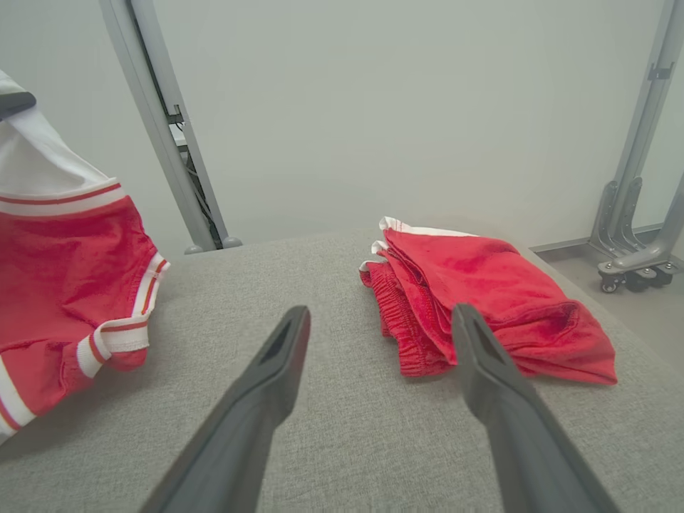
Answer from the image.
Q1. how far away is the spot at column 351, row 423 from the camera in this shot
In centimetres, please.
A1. 21 cm

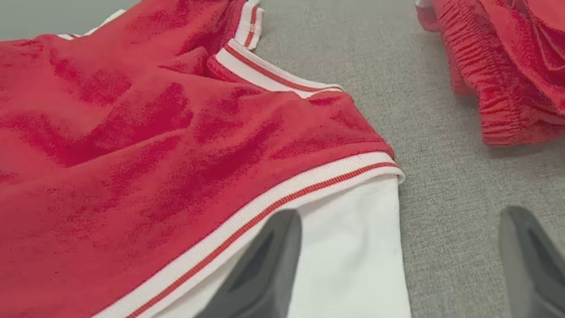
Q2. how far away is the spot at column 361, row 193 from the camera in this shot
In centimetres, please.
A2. 20 cm

